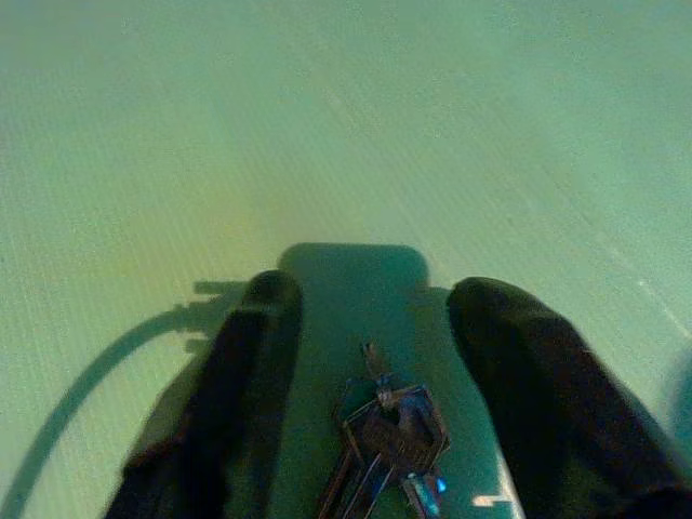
Find the distance between the spot at 381,424 and the camera. Answer in meters. Leave out the unit.
Answer:
0.104
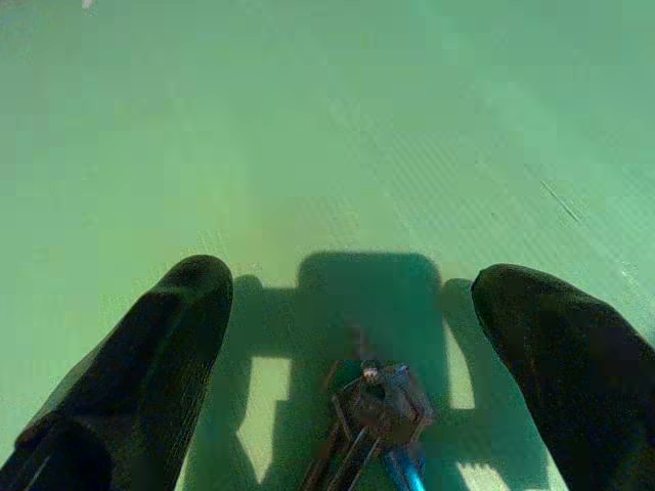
Find the distance between the spot at 262,347 and the camera. Answer in meters. Leave out the unit.
Answer:
0.125
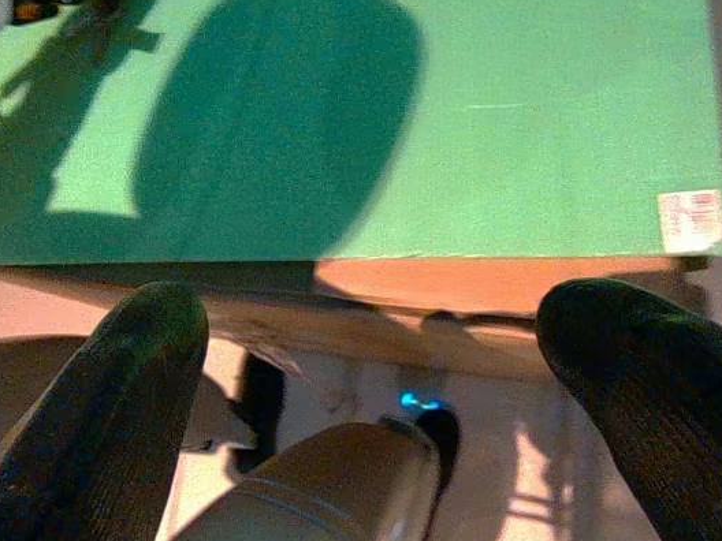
Find the distance between the spot at 111,107 and the camera. Answer in meters. Leave out the unit.
Answer:
0.326
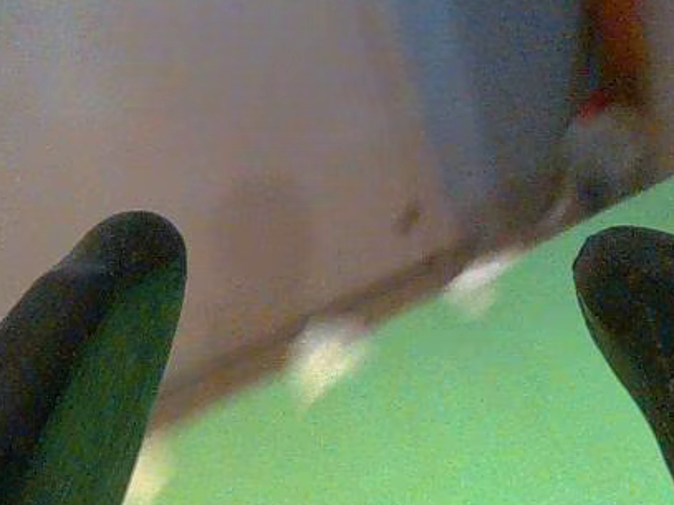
Find the distance between the spot at 96,15 and the camera. Answer in meters. Leave out the unit.
Answer:
0.801
